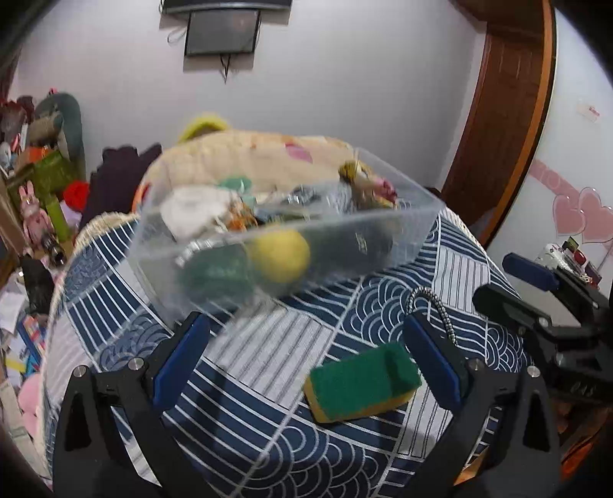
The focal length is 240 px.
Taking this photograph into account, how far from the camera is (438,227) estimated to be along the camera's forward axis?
261mm

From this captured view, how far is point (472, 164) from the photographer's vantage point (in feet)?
5.416

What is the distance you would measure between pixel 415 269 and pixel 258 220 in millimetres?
162

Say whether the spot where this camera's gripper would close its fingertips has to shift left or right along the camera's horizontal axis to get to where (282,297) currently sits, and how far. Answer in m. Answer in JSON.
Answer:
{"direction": "left", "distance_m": 0.020}

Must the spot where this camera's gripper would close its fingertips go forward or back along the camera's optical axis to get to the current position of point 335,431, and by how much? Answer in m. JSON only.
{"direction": "back", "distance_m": 0.019}

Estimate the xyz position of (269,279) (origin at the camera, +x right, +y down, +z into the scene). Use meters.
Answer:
(-0.026, 0.022, 0.165)

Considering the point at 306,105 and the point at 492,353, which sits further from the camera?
the point at 306,105

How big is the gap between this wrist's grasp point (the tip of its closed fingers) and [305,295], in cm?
6.2

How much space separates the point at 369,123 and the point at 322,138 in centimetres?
95.4

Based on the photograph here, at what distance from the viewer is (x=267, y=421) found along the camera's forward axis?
0.377ft

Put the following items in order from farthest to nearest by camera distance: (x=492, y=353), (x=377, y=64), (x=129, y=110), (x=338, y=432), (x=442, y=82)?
(x=442, y=82)
(x=377, y=64)
(x=129, y=110)
(x=492, y=353)
(x=338, y=432)

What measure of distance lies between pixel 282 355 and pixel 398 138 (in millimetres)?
1954

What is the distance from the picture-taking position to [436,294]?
0.676ft

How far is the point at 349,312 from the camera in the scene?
183mm

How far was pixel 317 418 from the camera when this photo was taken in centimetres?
10.9

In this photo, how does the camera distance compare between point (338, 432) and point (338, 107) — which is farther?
point (338, 107)

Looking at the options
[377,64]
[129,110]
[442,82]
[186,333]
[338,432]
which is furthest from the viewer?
[442,82]

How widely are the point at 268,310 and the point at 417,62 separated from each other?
197.9 centimetres

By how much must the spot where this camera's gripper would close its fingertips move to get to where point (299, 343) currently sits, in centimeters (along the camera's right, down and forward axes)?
(-0.5, 3.4, 3.0)

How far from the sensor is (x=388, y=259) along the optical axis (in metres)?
0.212

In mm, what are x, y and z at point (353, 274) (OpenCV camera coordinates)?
(42, 24, 206)

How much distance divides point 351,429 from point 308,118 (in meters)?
1.598

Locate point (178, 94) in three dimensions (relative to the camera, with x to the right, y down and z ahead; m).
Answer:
(-0.750, -0.898, 1.009)

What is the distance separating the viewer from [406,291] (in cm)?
20.3

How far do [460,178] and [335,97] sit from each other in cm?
140.7

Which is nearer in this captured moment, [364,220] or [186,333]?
[186,333]

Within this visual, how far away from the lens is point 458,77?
133.5 centimetres
